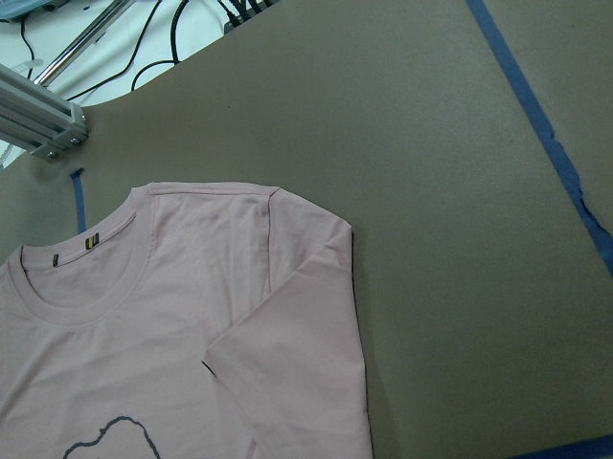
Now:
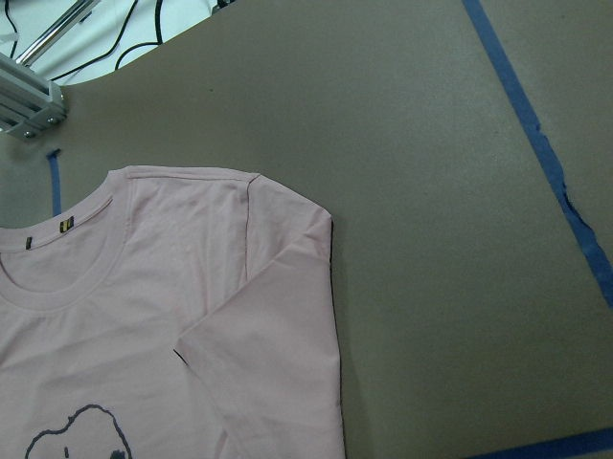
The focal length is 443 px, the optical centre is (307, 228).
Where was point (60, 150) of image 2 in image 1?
[83, 169]
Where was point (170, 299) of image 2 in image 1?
[196, 312]
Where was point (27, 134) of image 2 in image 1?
[50, 154]
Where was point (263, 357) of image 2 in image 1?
[289, 366]
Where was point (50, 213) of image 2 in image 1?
[75, 231]
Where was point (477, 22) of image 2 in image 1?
[488, 34]
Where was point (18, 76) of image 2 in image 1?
[41, 99]
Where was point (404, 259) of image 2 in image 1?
[425, 267]
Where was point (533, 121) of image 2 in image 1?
[547, 129]
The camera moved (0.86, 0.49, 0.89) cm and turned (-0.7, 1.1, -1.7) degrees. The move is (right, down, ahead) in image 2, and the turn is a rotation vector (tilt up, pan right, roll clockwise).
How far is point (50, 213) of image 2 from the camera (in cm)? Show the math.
Same point in image 1: (75, 231)
Lens distortion: small
Without the rotation = (75, 231) rotated by (0.7, -1.1, 1.7) degrees = (64, 219)
Parallax in x = 64 - 50 = 14 px
Pixels from centre = 64 - 307 = -243 px
Depth = (focal length × move right - pixels from centre × move ahead) / parallax = (443 × 0.86 - (-243) × 0.89) / 14 = (380.98 - (-216.27)) / 14 = 597.25 / 14 = 42.7 cm
